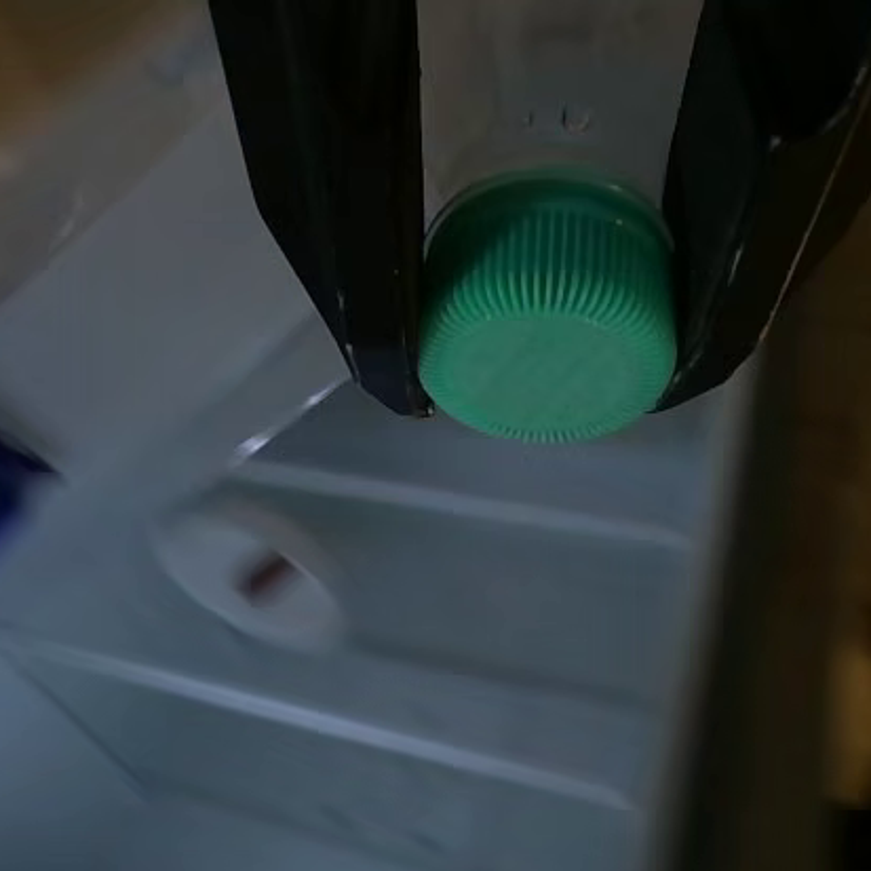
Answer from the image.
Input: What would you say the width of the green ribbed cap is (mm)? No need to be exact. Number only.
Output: 25
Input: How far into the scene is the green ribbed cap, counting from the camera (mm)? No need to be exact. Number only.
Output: 86
